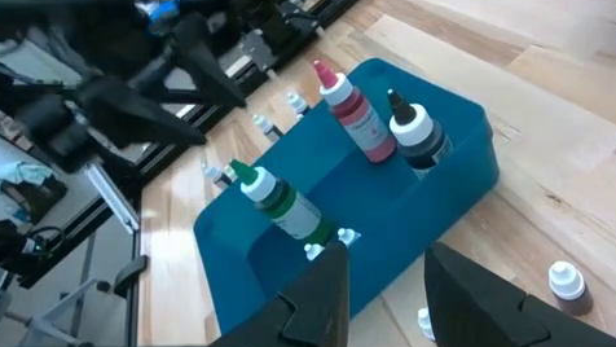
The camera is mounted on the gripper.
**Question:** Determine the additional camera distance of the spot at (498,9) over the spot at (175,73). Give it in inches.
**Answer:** around 4.4 inches

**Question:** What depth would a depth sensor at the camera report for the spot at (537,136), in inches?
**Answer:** around 13.0 inches

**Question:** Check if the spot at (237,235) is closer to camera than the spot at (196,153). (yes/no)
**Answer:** yes

